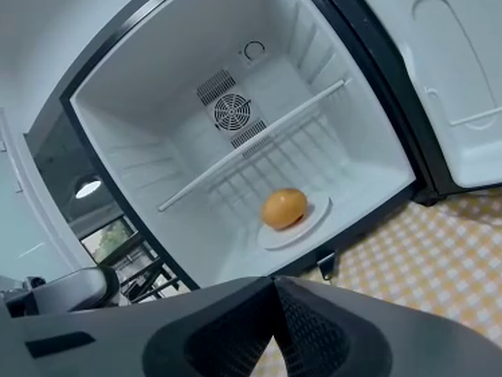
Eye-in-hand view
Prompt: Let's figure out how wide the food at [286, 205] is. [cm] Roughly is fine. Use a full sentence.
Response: The width across the food at [286, 205] works out to 8 cm.

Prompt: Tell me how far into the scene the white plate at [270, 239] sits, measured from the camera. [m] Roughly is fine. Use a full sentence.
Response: The camera is separated from the white plate at [270, 239] by 0.36 m.

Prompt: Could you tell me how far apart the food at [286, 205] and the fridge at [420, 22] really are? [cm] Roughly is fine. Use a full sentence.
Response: The food at [286, 205] and the fridge at [420, 22] are 31 cm apart.

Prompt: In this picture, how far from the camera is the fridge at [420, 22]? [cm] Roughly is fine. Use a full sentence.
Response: Measured from the camera, the fridge at [420, 22] is 15 cm away.

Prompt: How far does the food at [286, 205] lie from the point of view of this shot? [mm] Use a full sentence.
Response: In this image, the depth of the food at [286, 205] is roughly 339 mm.

